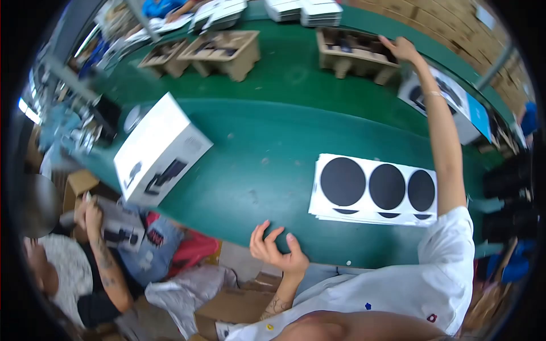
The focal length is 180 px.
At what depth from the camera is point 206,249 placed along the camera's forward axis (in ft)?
3.16

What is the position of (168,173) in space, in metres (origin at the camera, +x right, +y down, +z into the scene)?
(-0.249, 0.006, 0.336)

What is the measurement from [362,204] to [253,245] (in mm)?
224

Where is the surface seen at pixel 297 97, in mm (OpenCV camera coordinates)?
(49, -192, 431)

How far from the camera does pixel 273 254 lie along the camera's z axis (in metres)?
0.28

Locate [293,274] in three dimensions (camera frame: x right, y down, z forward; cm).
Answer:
(3.0, 21.0, 30.6)

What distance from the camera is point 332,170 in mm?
327

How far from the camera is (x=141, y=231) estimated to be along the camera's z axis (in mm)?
498

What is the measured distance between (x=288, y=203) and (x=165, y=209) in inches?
13.08

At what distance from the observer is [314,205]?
326 mm

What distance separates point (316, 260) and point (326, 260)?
2.1 centimetres

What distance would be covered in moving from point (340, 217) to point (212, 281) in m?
0.74

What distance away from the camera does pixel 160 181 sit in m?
0.33

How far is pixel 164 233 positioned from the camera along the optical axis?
542 millimetres

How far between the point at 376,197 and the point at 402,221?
0.294ft

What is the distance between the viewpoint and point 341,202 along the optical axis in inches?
12.19

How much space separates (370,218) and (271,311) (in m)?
0.31

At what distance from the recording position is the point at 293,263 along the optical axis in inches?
11.25
